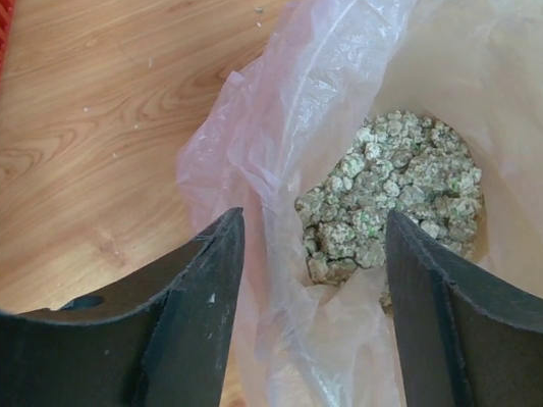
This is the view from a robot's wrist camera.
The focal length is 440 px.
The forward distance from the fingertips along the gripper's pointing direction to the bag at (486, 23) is 15.1 cm.
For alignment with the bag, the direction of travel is right.
